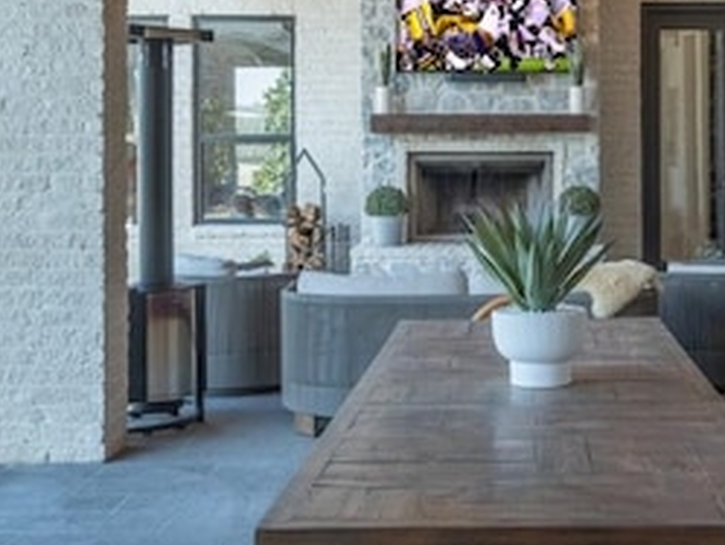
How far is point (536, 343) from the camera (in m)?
3.078
